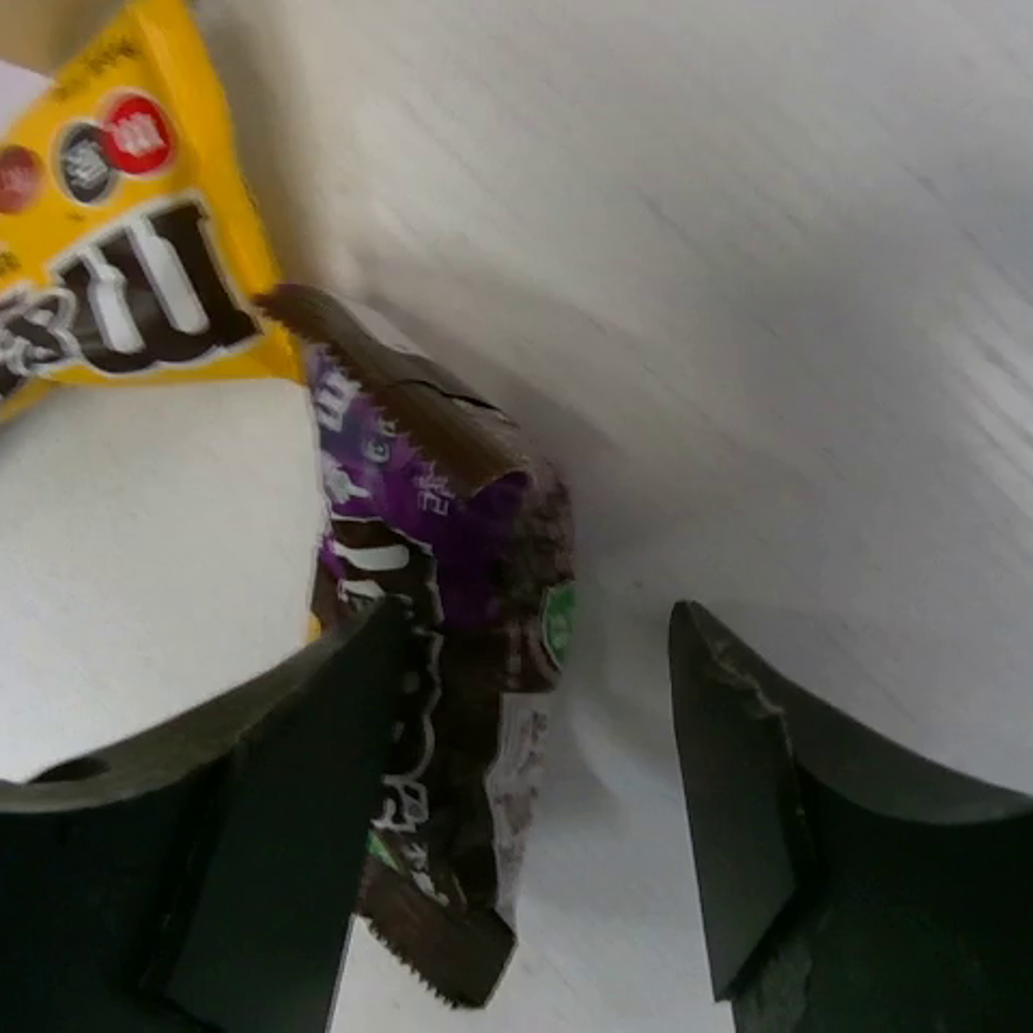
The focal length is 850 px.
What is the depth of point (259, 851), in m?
0.08
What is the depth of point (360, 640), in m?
0.12
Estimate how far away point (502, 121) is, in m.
0.14
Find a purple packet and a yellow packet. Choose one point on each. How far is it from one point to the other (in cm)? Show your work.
Purple packet: pixel (448, 625), depth: about 12.8 cm
Yellow packet: pixel (57, 345), depth: about 14.4 cm
Difference across the image: about 8.4 cm
Depth difference = 14.4 - 12.8 = 1.6 cm
Straight-line distance = sqrt(difference across the image^2 + depth difference^2) = sqrt(8.4^2 + 1.6^2) = 8.6 cm
